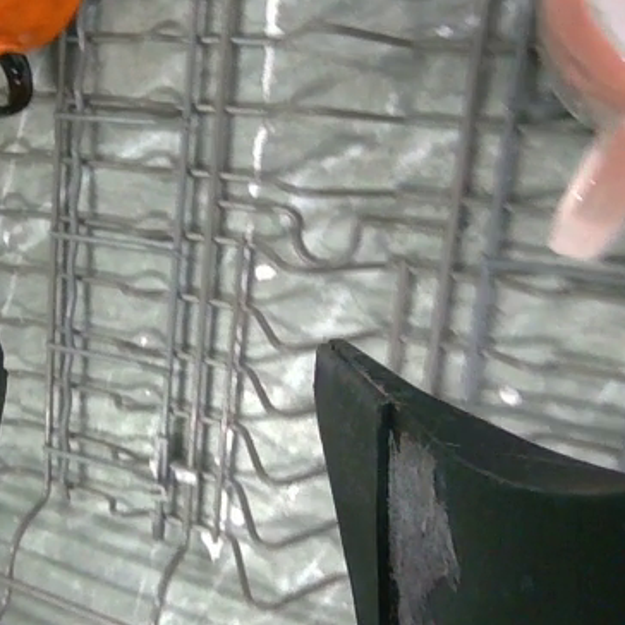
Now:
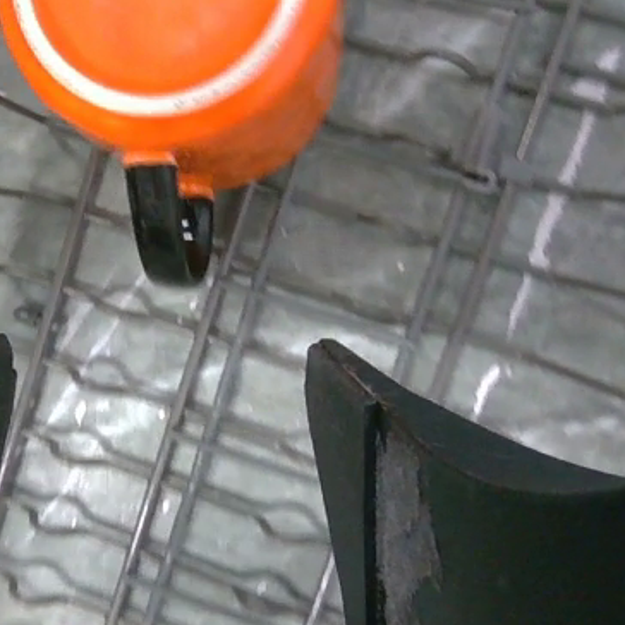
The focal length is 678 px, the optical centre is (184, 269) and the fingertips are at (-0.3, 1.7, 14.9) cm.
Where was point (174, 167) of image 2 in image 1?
out of view
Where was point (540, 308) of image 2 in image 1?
[283, 71]
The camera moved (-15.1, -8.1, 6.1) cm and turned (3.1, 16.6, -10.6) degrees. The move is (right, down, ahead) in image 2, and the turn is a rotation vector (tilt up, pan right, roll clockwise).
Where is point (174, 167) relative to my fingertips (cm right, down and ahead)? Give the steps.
Match in image 1: out of view, so can't triangulate
Estimated depth ≈ 16.4 cm
Right of the camera = (x − centre x) × depth ÷ focal length = (174 − 184) × 16.4 ÷ 678 = -0.2 cm
Down from the camera = (y − centre y) × depth ÷ focal length = (167 − 269) × 16.4 ÷ 678 = -2.5 cm
Offset = (right, down, depth) − fingertips = (-0.2, -2.5, 16.4) − (-0.3, 1.7, 14.9) = (0.1, -4.2, 1.5) cm
Would closing now pinch that exact spot? no
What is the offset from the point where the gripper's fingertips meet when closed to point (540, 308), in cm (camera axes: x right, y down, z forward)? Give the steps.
Match in image 1: (283, 71)
Lens distortion: small
With the camera's turn undone = (283, 71) rotated by (-3.1, -16.6, 10.6) degrees = (117, 115)
Parallax in x = 117 − 540 = -423 px
Pixels from centre = 117 − 184 = -67 px
Depth = (focal length × move right − pixels from centre × move ahead) ÷ parallax = (678 × (-15.1) − (-67) × 6.1) ÷ (-423) = (-10237.8 − (-408.7)) ÷ (-423) = -9829.1 ÷ (-423) = 23.2 cm
Right of the camera = (x − centre x) × depth ÷ focal length = (540 − 184) × 23.2 ÷ 678 = 12.2 cm
Down from the camera = (y − centre y) × depth ÷ focal length = (308 − 269) × 23.2 ÷ 678 = 1.3 cm
Offset = (right, down, depth) − fingertips = (12.2, 1.3, 23.2) − (-0.3, 1.7, 14.9) = (12.5, -0.4, 8.3) cm
Would closing now pinch that exact spot? no
